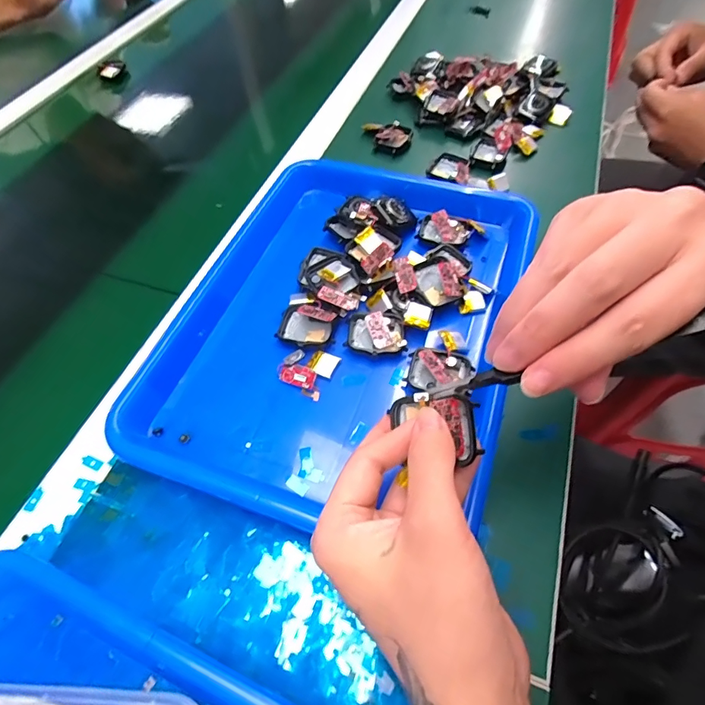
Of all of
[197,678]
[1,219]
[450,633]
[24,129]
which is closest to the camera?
[450,633]

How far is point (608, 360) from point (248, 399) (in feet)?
0.778

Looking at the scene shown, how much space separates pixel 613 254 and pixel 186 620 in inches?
11.36

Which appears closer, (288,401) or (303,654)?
(303,654)

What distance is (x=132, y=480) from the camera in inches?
11.84

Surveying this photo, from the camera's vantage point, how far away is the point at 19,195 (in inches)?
43.69

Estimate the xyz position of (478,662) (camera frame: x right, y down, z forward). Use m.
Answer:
(0.045, 0.109, 0.153)

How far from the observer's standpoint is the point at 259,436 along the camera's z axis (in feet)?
1.010

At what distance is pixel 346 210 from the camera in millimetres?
402

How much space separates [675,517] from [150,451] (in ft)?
1.552

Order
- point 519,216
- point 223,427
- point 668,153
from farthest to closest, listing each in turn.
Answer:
point 668,153 > point 519,216 > point 223,427

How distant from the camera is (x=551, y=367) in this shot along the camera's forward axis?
0.182 m

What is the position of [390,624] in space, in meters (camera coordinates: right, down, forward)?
(0.015, 0.103, 0.165)

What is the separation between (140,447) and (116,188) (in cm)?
117.6

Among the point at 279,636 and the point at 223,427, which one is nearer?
the point at 279,636

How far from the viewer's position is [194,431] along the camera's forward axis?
0.310m

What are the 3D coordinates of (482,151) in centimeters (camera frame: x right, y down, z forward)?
(14.4, -22.3, 48.3)

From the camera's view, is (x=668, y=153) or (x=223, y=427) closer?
(x=223, y=427)

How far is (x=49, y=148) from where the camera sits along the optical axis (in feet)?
3.472

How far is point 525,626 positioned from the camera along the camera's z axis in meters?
0.249

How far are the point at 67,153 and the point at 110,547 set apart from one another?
46.47 inches

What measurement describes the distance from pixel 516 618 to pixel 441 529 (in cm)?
13.5

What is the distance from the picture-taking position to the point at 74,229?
1.209 m
